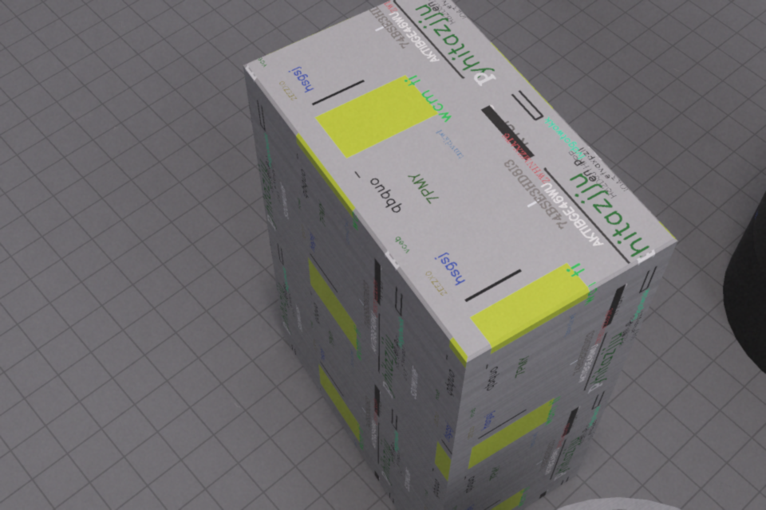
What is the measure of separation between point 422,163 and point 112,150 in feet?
0.758

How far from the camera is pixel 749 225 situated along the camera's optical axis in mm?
391

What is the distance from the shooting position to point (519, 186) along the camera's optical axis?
254 mm

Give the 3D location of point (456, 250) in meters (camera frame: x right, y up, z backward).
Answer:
(0.017, 0.001, -0.243)

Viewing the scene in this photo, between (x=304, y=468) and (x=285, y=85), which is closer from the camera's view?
(x=285, y=85)

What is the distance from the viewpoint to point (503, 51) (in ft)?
1.585

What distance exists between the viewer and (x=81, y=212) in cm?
43.2

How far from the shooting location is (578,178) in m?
0.255

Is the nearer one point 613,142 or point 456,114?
point 456,114

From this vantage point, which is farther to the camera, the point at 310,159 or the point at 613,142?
the point at 613,142

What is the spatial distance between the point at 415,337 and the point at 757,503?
180mm

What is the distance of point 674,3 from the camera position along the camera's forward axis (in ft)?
1.643

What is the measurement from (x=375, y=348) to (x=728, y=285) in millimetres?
179

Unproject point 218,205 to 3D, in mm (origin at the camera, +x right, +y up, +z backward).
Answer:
(-68, 21, -435)

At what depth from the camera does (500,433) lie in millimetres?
282

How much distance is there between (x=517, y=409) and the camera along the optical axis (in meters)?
0.275

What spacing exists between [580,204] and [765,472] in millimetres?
175
